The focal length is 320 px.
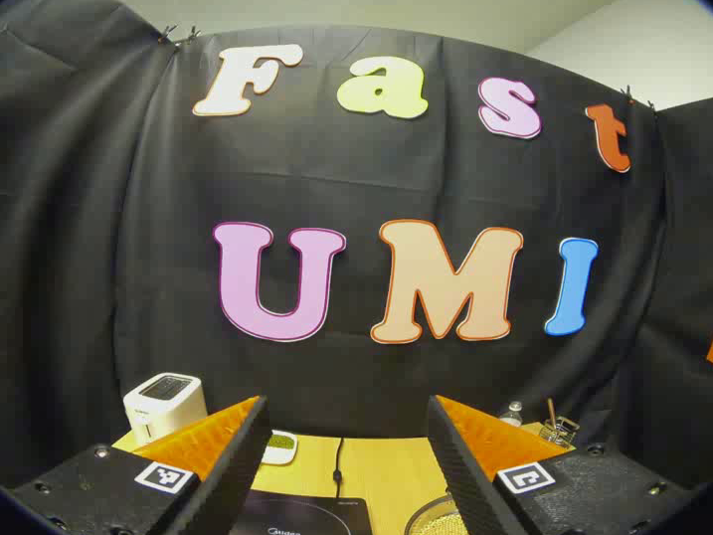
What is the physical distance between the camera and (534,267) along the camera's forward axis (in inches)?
32.29

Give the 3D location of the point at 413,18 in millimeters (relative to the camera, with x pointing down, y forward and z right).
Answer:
(-1161, 909, 246)

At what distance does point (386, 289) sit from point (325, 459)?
1.701ft

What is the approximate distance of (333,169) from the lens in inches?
31.51

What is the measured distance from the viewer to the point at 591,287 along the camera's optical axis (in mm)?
833

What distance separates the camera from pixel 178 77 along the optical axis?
788 millimetres

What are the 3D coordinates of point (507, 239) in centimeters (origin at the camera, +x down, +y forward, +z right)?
(-8.6, 80.9, 42.0)

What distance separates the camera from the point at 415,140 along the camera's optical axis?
0.81 m

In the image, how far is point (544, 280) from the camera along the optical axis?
2.696 feet

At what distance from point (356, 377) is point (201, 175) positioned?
2.496ft

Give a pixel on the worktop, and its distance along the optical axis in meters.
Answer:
(399, 475), 0.591 meters

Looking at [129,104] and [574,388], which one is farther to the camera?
[574,388]

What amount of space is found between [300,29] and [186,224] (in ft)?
2.85

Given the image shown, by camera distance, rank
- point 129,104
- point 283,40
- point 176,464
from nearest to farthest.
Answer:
point 176,464, point 129,104, point 283,40

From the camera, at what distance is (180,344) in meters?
0.78

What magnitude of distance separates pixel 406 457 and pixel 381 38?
1.45 meters

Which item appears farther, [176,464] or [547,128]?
[547,128]

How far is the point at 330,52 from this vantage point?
2.658 feet
